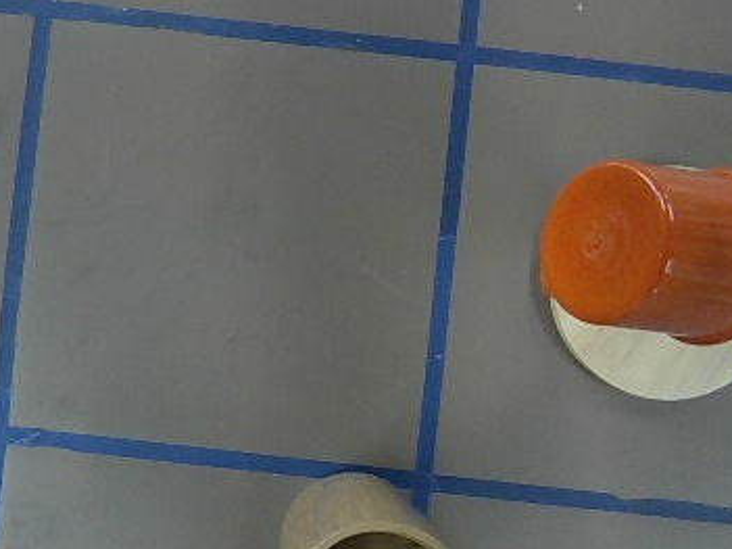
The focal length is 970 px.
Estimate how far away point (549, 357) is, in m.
0.536
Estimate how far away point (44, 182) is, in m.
0.537
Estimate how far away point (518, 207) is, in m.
0.536
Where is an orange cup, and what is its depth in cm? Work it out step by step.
Pixel: (680, 253)
Endpoints: (659, 330), (674, 168)
Apparent size = √((674 − 659)² + (330 − 168)²) = 163 px
Real size ≈ 6.4 cm
Depth = focal length × real size / apparent size = 970 × 6.4 / 163 = 38.1 cm
